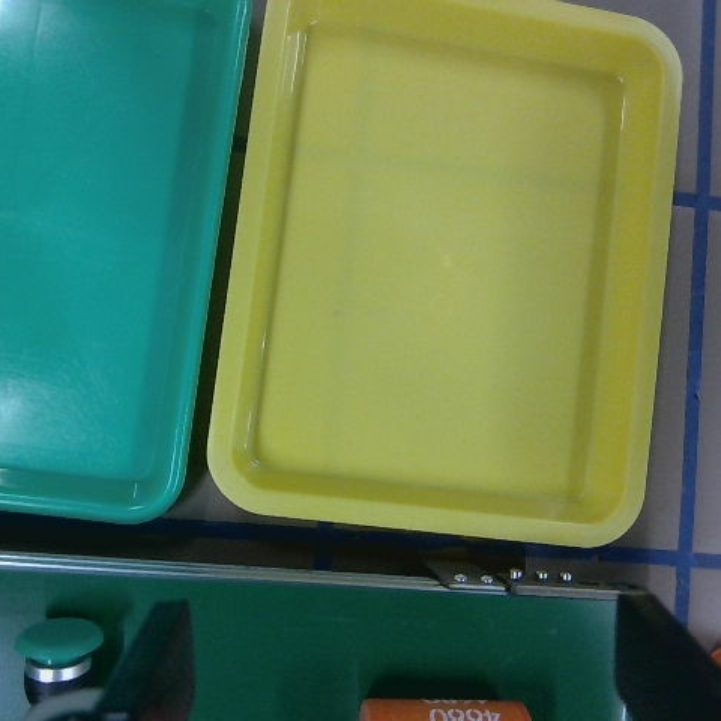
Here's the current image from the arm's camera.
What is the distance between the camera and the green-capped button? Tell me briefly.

Around 34.0 cm.

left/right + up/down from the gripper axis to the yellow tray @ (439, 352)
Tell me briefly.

Move 4.5 cm right and 3.2 cm up.

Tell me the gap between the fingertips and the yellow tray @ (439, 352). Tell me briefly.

Distance is 29.1 cm.

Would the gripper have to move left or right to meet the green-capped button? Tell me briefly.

left

